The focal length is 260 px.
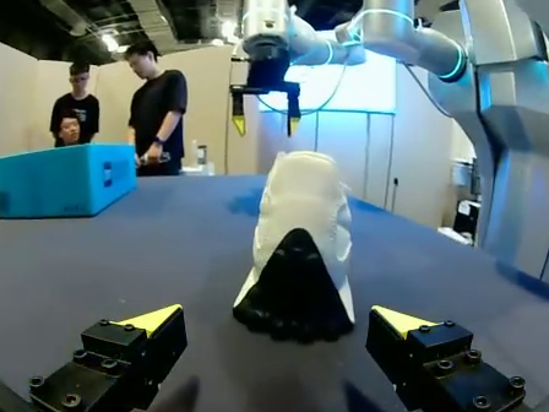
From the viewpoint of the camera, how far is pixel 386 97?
60.52 inches

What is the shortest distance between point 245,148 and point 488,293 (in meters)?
2.25

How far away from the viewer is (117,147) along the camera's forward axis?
554 mm

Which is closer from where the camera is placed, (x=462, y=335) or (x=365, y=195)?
(x=462, y=335)

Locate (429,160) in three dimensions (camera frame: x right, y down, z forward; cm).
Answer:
(169.2, -51.3, 244.4)

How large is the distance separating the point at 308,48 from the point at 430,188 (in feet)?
8.43

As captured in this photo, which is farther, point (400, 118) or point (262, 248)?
point (400, 118)

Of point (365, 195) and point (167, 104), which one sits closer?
point (167, 104)

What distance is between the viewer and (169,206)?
0.53 meters

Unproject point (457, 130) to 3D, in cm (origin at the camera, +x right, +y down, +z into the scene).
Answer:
(208.9, -87.9, 233.6)

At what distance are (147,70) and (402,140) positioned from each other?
7.820 feet

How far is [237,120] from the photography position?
448 millimetres

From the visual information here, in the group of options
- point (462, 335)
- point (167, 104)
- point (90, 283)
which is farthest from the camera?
point (167, 104)

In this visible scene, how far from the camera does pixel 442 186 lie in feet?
8.24

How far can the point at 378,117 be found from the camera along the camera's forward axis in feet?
7.69

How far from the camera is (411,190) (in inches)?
98.83

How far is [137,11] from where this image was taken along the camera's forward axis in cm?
323.4

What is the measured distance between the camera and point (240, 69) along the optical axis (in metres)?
2.18

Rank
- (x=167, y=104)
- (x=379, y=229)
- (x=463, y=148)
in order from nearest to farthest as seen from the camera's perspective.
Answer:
(x=379, y=229) → (x=167, y=104) → (x=463, y=148)

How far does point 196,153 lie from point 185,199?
1.59 m

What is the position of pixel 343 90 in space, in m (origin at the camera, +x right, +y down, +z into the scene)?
(0.486, -0.822, 1.660)

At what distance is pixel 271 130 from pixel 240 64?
0.72 meters

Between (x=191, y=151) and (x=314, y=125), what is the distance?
1123mm
